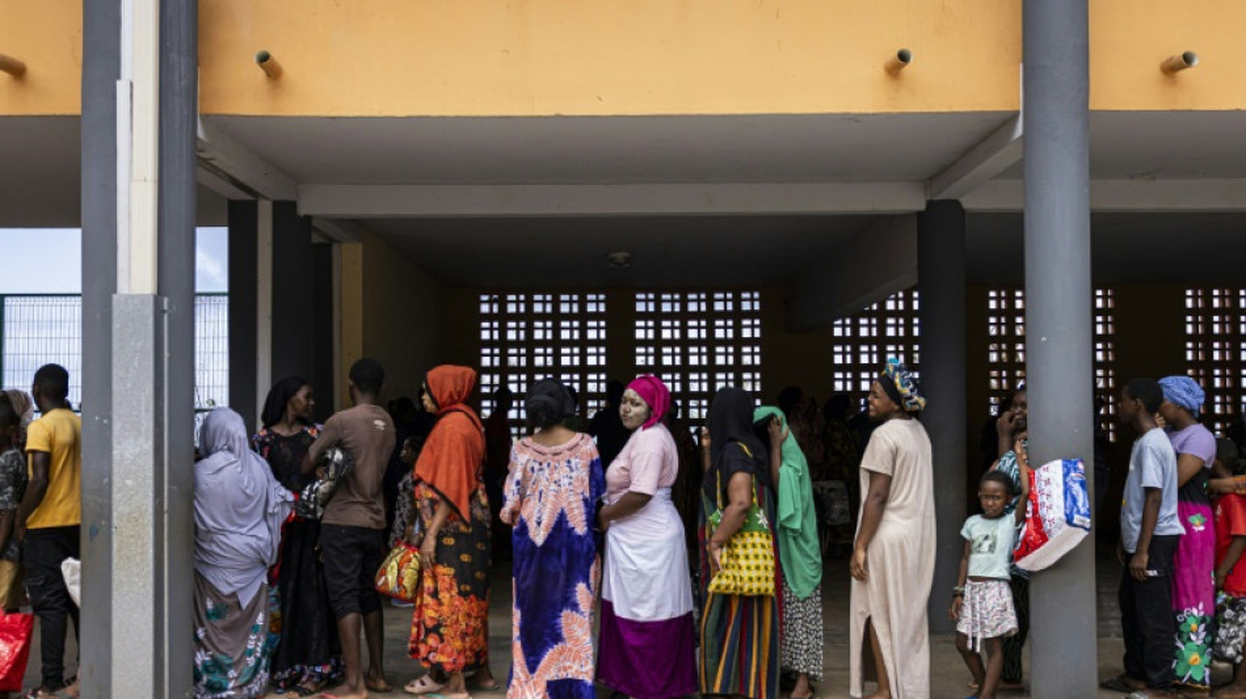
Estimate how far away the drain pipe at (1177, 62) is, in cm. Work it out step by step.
Opposite edges: (1160, 68), (1198, 56)
True size ≈ 18.5 cm
Size in pixels = √((1198 − 1160)² + (68 − 56)²) = 40 px
Focal length ≈ 1200 px
Distance from the camera = focal length × true size ÷ size in pixels = 1200 × 18.5 ÷ 40 = 555.0 cm
